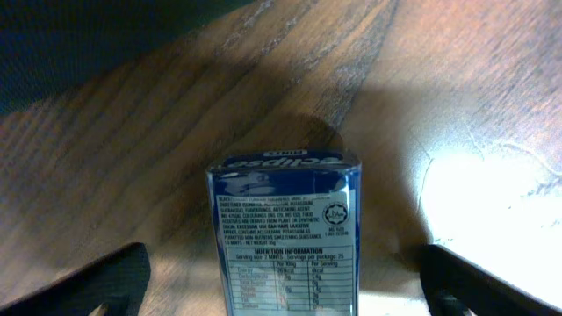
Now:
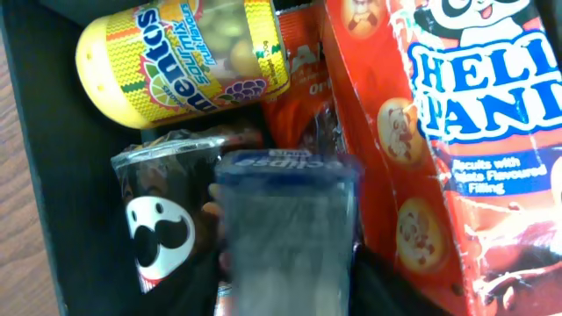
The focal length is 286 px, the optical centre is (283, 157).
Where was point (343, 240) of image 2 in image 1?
moved
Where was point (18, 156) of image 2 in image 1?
out of view
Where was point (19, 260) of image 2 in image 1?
out of view
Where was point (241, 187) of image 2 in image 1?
moved
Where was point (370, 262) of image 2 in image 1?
on the gripper
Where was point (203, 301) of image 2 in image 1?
on the gripper
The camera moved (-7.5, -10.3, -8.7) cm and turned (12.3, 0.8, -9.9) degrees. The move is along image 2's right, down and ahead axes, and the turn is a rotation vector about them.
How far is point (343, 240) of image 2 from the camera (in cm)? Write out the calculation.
In image 1: it moved, so can't triangulate
Depth by eye ~ 7.5 cm
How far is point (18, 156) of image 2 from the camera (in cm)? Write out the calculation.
In image 1: out of view, so can't triangulate
Depth by eye ~ 19.2 cm
